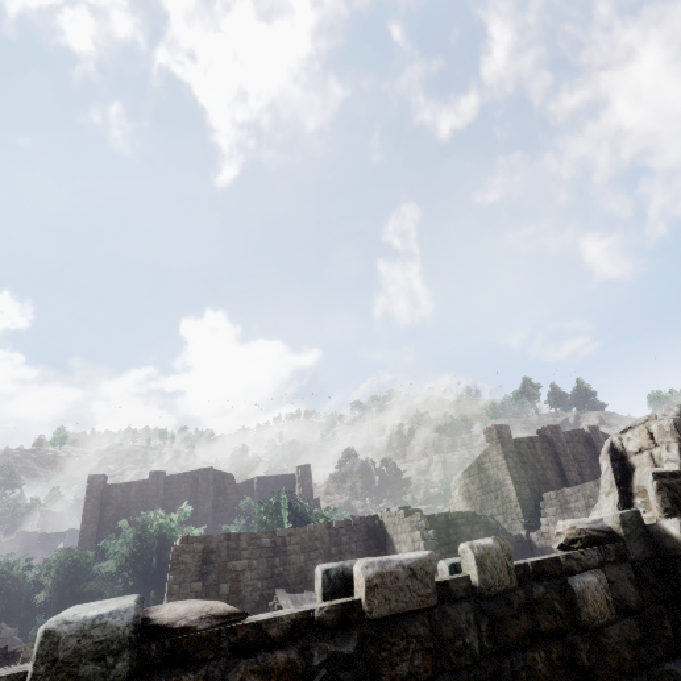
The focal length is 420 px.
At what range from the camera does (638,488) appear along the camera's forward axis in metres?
5.45

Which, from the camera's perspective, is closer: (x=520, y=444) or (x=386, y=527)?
(x=386, y=527)

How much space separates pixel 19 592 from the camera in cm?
2891

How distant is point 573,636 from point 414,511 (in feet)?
60.1

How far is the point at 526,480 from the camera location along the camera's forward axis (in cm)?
2762

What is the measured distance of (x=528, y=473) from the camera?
28398mm

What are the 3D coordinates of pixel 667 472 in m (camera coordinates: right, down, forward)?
(3.71, 1.50, 4.57)

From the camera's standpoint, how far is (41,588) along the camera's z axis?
29.4m

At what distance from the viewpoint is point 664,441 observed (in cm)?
502

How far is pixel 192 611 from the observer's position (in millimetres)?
3015

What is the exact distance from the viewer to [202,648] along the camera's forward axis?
281cm

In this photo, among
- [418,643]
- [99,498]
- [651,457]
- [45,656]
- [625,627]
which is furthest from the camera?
[99,498]

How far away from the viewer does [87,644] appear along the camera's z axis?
257cm

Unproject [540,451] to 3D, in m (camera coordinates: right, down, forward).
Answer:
(14.52, 7.98, 29.66)

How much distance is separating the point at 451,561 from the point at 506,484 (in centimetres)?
2660

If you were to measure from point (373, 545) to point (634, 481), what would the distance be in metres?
19.6

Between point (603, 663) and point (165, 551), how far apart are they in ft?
111

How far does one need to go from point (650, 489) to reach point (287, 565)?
65.3 ft

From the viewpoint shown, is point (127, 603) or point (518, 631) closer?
point (127, 603)

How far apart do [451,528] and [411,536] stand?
5.67 metres

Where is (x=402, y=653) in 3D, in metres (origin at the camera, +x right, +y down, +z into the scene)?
(0.47, 2.25, 3.15)

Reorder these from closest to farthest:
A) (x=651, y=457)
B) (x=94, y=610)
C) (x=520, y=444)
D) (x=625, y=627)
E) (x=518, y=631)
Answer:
(x=94, y=610)
(x=518, y=631)
(x=625, y=627)
(x=651, y=457)
(x=520, y=444)

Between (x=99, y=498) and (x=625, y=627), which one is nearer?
(x=625, y=627)
